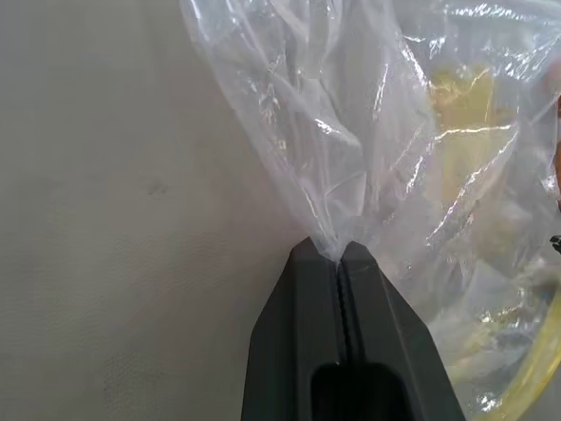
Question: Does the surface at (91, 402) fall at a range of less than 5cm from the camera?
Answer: no

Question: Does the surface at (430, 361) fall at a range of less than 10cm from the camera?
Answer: yes

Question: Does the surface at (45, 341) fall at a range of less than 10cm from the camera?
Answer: yes

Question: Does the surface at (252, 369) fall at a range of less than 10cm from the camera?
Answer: yes

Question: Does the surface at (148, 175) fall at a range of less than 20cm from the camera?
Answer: yes

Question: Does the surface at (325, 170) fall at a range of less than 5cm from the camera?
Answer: no

